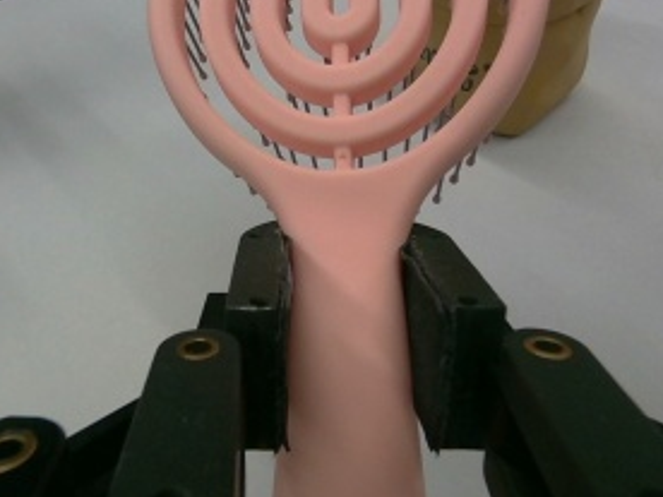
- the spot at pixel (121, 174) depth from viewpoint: 10.8 in
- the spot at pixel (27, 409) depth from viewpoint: 7.7 in
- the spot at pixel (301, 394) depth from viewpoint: 3.3 in
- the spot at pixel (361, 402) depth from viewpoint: 3.2 in
